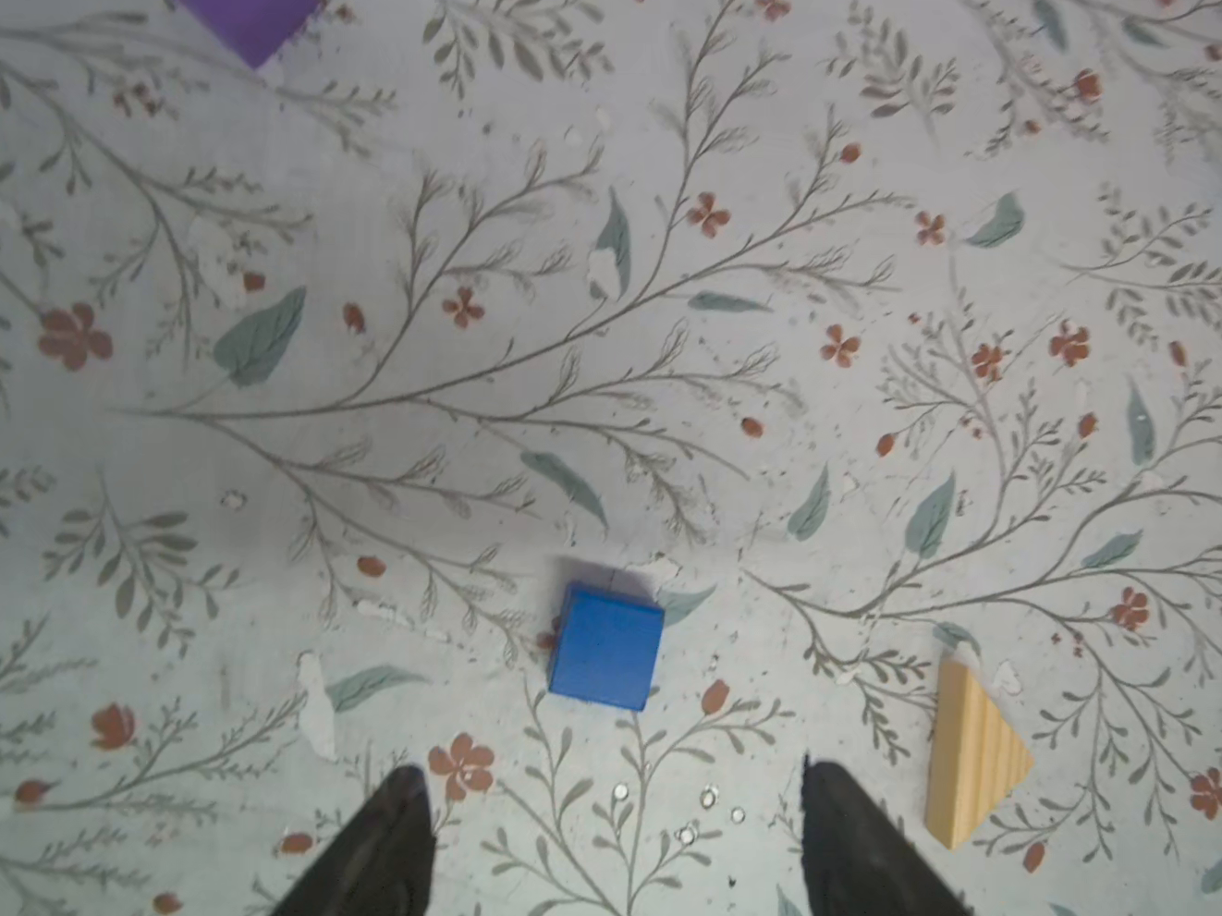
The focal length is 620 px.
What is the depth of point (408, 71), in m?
0.197
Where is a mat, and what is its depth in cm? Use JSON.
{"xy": [76, 490], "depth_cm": 17.8}
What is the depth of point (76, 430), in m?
0.179
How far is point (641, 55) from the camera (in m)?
0.210
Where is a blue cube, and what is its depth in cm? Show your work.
Pixel: (605, 647)
Opposite edges: (557, 637), (656, 658)
Apparent span = sqrt((656 - 557)^2 + (658 - 637)^2) = 101 px
Actual span: about 3.0 cm
Distance = focal length * actual span / apparent span = 620 * 3.0 / 101 = 18.4 cm
